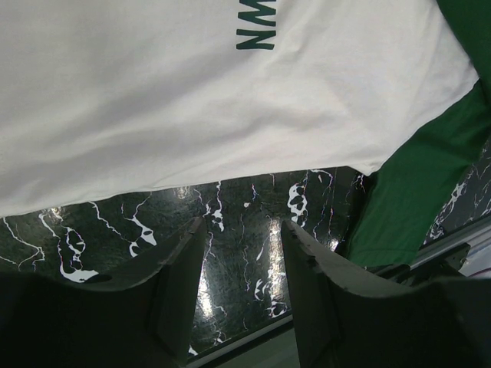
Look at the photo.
[request] I need to line up with the white cloth located at [128, 95]. How far sideways?
(A) left 81 mm
(B) right 81 mm
[reply] A
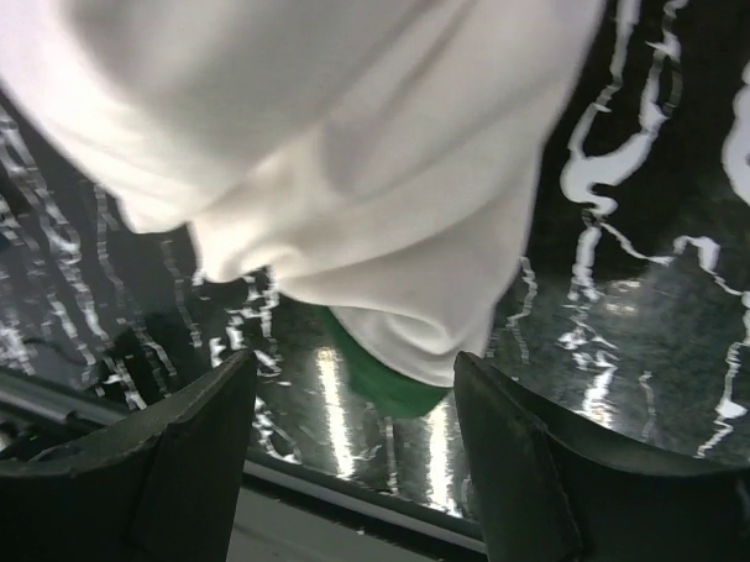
[request] I need to line up with the white cloth located at [347, 145]. How far sideways? A rough figure will do.
[reply] Left 1 mm
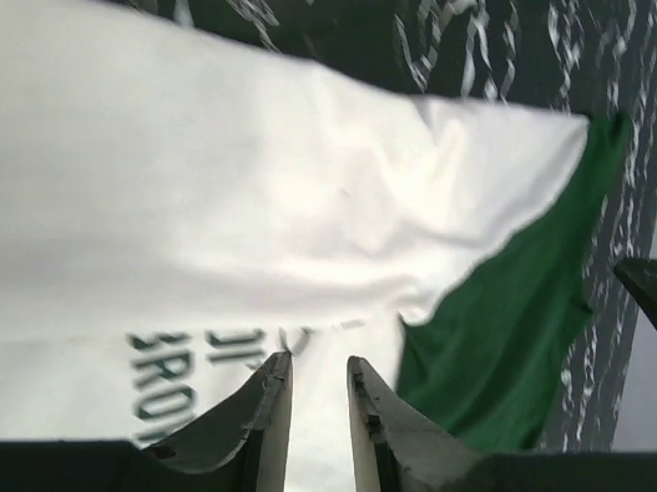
[request] I need to line up with the green cloth located at [480, 366]. How far sideways?
(A) right 126 mm
(B) left 126 mm
[reply] A
